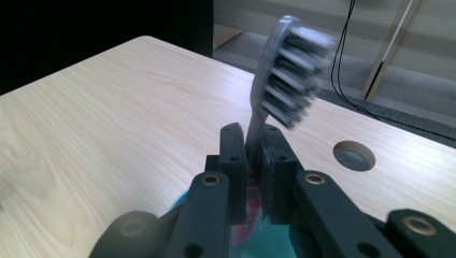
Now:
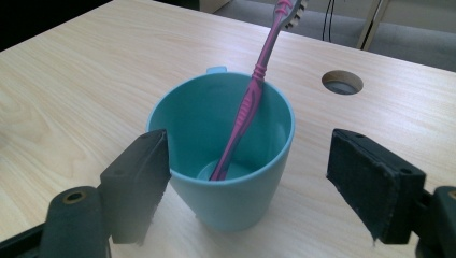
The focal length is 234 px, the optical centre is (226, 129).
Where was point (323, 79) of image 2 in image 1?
[334, 149]
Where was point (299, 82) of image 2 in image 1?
[310, 151]
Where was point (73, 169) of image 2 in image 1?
[74, 234]
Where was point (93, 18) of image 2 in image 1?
[110, 58]
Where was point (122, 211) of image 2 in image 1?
on the gripper
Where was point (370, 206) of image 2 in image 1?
on the gripper
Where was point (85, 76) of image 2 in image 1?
[96, 124]
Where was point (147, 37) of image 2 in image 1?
[161, 84]
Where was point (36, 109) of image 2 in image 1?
[44, 157]
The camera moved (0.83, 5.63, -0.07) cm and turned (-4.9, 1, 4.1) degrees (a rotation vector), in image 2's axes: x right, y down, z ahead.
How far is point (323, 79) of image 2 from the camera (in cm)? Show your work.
Match in image 1: (334, 149)
Lens distortion: small
Corrected for the turn = (334, 149) rotated by (4.9, -1, -4.1) degrees = (329, 121)
Disparity in y = 121 - 79 = 42 px
Pixels from centre = 121 - 129 = -8 px
Depth = (focal length * move down - pixels from centre * move ahead) / disparity = (234 * 5.63 - (-8) * (-0.07)) / 42 = (1317.42 - 0.56) / 42 = 1316.86 / 42 = 31.4 cm
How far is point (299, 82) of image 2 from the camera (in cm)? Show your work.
Match in image 1: (310, 151)
Lens distortion: small
Corrected for the turn = (310, 151) rotated by (4.9, -1, -4.1) degrees = (306, 125)
Disparity in y = 125 - 82 = 43 px
Pixels from centre = 125 - 129 = -4 px
Depth = (focal length * move down - pixels from centre * move ahead) / disparity = (234 * 5.63 - (-4) * (-0.07)) / 43 = (1317.42 - 0.28) / 43 = 1317.14 / 43 = 30.6 cm
